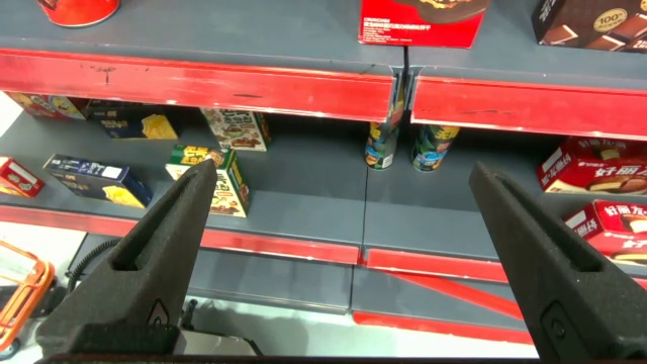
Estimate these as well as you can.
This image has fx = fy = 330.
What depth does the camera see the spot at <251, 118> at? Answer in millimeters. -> Approximately 669 mm
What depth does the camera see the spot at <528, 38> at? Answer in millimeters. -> Approximately 312 mm
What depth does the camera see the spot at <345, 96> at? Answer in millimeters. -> Approximately 314 mm
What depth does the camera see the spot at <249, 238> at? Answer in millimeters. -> Approximately 658 mm
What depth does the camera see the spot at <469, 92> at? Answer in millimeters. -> Approximately 302 mm
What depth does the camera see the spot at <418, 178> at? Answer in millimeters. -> Approximately 713 mm
